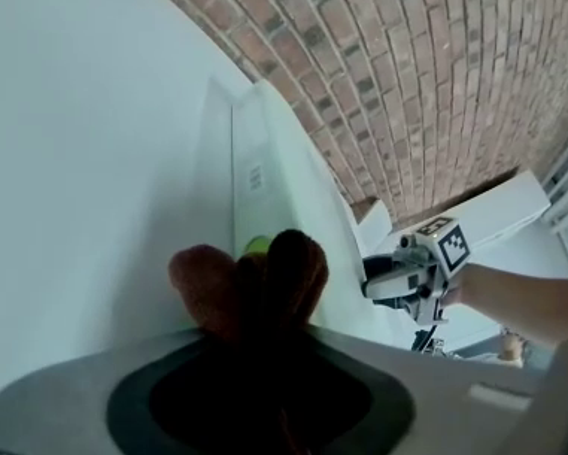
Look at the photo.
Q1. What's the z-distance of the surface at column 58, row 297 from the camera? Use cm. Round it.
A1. 6 centimeters

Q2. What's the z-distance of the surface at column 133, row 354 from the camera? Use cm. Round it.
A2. 6 centimeters

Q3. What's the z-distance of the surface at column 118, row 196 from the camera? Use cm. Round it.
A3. 10 centimeters

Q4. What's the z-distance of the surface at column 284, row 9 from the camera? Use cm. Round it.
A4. 33 centimeters

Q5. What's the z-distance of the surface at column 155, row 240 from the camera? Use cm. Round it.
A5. 12 centimeters

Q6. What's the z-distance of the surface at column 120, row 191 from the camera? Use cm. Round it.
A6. 10 centimeters

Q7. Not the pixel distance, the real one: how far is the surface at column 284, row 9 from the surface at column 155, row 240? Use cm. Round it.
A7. 48 centimeters

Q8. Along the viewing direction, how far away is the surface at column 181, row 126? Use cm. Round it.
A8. 17 centimeters

